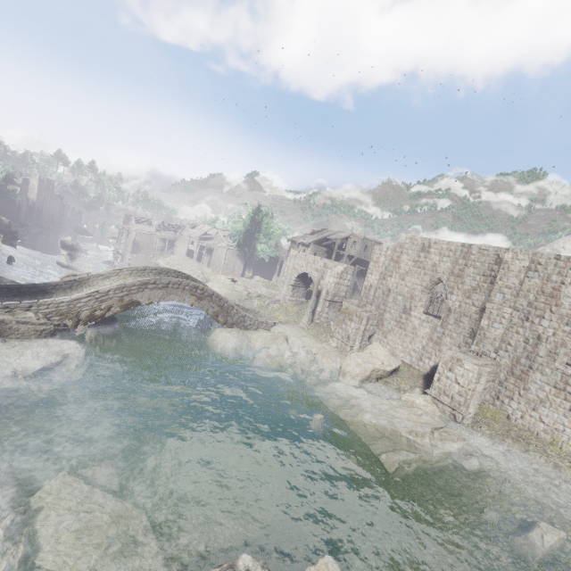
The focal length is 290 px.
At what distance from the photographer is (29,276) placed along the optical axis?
28.6 metres

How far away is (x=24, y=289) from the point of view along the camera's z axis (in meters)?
18.1

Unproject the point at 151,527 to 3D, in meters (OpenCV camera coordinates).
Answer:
(-3.98, 7.17, 8.45)

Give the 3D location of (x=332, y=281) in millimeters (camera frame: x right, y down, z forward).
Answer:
(4671, -400, 28469)

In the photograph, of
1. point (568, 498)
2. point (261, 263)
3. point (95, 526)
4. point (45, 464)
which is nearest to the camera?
point (95, 526)

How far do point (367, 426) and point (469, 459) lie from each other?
4.67m

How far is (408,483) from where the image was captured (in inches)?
478

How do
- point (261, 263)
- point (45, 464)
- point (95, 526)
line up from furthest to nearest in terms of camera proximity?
point (261, 263) → point (45, 464) → point (95, 526)

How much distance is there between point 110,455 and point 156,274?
1462 cm

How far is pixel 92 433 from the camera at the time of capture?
11391mm

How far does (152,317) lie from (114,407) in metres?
13.9

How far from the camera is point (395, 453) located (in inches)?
511

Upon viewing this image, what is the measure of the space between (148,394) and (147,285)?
7.29 metres

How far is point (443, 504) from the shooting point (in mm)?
11219

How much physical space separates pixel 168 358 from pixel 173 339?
10.7 ft

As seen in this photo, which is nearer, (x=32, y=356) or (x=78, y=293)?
(x=32, y=356)

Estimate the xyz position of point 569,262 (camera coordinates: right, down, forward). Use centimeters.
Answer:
(1548, -124, 1555)

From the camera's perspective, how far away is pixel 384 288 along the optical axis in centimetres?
2445

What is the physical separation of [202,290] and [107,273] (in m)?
6.75

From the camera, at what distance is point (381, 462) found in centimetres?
1309

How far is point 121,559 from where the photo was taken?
7.38 meters

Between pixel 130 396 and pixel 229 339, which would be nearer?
pixel 130 396

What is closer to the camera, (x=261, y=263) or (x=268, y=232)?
(x=268, y=232)
